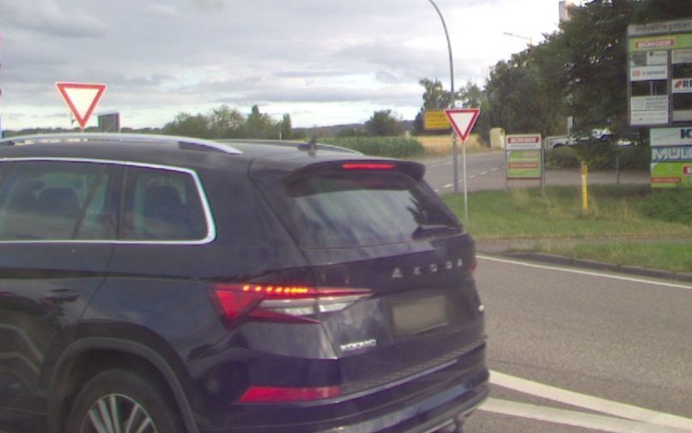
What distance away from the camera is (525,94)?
5385 centimetres

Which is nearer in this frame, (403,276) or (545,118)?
(403,276)

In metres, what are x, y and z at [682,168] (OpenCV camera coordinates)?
(10.18, -1.37, 24.72)

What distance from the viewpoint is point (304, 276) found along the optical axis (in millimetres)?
3204

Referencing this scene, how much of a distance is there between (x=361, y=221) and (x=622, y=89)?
28.9 metres

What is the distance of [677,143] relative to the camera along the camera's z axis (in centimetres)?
2474

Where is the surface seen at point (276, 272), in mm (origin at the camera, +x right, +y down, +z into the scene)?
(-252, 200, 3179)

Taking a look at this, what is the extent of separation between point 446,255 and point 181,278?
3.66 ft

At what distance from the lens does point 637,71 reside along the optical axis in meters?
25.3

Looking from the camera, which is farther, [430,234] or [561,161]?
[561,161]

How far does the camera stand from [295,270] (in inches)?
124

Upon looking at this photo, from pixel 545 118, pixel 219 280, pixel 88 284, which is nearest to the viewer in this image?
pixel 219 280

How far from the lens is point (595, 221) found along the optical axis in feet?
63.2

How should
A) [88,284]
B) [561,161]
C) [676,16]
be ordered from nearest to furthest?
[88,284] < [676,16] < [561,161]

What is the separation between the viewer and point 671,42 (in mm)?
24611

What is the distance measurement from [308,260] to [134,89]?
40.3 feet

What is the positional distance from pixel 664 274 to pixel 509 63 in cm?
4499

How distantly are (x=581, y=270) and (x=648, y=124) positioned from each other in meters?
14.3

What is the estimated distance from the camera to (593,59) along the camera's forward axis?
2638cm

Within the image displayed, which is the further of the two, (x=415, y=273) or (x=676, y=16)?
(x=676, y=16)

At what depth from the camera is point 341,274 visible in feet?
10.6

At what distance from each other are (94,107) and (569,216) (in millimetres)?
12088

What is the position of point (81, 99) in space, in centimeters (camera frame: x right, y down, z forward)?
(-441, -191, 1450)
